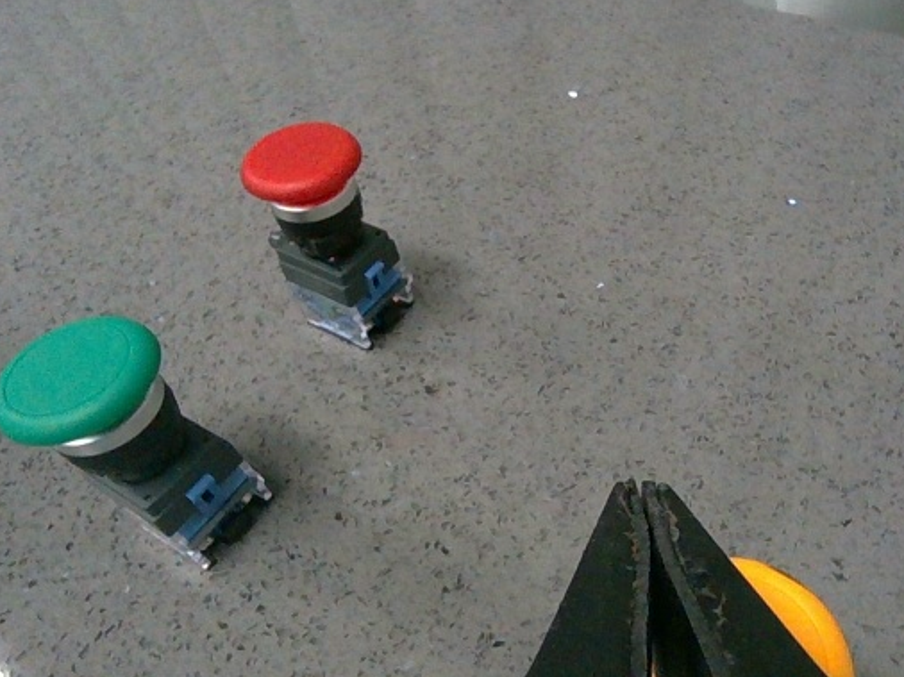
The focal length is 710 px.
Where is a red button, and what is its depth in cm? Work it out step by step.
Pixel: (301, 165)
Endpoints: (242, 164), (358, 164)
Size in pixels = 358 − 242 = 116 px
Physical size ≈ 3.6 cm
Distance from the camera = focal length × physical size ÷ size in pixels = 710 × 3.6 ÷ 116 = 22.0 cm
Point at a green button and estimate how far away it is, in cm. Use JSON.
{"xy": [79, 379], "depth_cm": 17.0}
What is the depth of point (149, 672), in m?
0.197
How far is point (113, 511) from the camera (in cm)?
22.9
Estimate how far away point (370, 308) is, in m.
0.259
